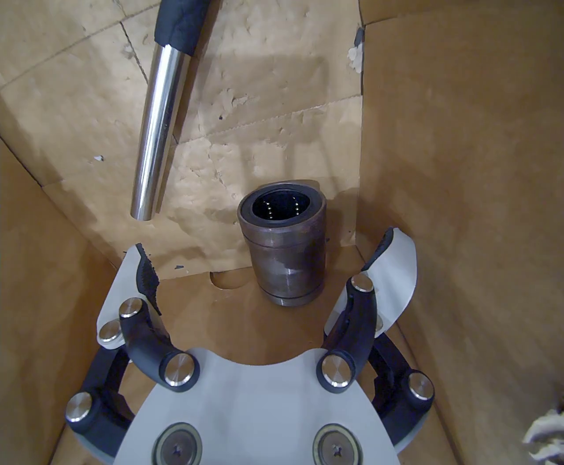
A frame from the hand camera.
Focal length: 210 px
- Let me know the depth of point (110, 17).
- Approx. 3.4 inches.
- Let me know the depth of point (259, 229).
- Approx. 4.5 inches.
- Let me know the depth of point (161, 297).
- Approx. 7.5 inches.
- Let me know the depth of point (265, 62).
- Approx. 4.1 inches.
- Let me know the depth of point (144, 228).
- Approx. 6.5 inches.
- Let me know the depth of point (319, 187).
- Approx. 5.9 inches.
